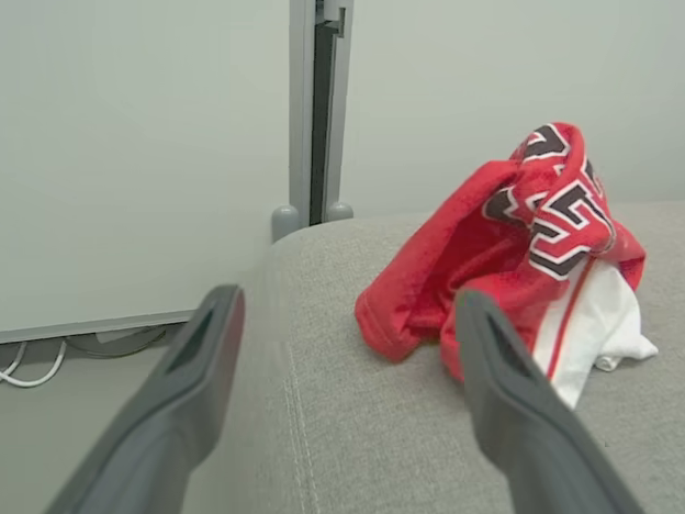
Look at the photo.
- camera to the surface at (x=425, y=90) distance pls
- 72.3 cm
- Give the depth of the surface at (x=171, y=294) relative to the camera.
- 78.1 cm
- If you measured straight from the surface at (x=392, y=140) to the surface at (x=171, y=294) with a ruler, what would you get?
- 38.6 cm
- Can you tell how far the surface at (x=380, y=133) is from the camera?
- 74.0 cm
- I want to know how far the surface at (x=17, y=461) is from the camera.
- 64.6 cm
- Is the surface at (x=266, y=51) less than 150 cm from the camera?
- yes
- What is the depth value of the surface at (x=392, y=140)?
- 75.0 cm
